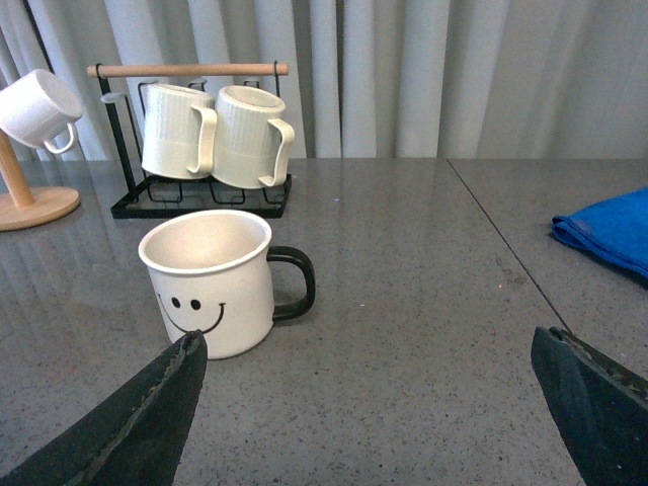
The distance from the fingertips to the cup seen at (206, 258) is 0.275 m.
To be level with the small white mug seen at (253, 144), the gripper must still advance 0.377 m.
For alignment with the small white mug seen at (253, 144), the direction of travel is left.
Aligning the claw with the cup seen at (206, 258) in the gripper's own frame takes 0.112 m left and 0.114 m down.
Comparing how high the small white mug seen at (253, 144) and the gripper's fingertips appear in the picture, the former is higher.
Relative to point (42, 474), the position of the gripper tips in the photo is higher.
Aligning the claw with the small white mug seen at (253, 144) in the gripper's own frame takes 0.090 m left and 0.057 m down.
